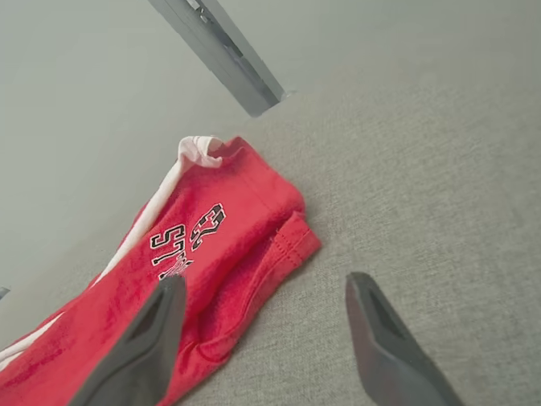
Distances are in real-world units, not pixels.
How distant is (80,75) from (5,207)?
41.8 centimetres

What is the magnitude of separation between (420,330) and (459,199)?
5.8cm

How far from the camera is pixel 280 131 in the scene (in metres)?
0.31

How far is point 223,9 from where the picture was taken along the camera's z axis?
1.919ft

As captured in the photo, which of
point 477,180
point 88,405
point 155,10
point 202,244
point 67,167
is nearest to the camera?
point 88,405

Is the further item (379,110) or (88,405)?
(379,110)

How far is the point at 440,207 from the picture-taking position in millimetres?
166

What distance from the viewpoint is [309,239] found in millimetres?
194

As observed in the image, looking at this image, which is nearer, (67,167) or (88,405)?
(88,405)

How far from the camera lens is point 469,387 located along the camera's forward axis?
0.382ft

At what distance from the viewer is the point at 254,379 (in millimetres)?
171

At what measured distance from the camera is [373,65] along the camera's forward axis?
0.29m

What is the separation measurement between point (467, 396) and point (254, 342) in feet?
0.32

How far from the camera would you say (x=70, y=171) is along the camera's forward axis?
79.3 centimetres

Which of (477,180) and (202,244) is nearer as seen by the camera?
(477,180)

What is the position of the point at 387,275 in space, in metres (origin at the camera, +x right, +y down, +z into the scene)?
(0.048, 0.030, 0.161)

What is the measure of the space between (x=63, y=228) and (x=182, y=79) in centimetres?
49.7

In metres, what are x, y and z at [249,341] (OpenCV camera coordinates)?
(-0.010, 0.068, 0.188)

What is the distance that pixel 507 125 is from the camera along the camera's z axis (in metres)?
0.17

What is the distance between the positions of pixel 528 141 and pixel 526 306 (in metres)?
0.07

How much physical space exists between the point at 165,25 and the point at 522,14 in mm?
502

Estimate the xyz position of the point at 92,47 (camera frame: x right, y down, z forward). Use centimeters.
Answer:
(-27.1, -23.6, 62.7)

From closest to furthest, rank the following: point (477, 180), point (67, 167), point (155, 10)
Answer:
point (477, 180)
point (155, 10)
point (67, 167)
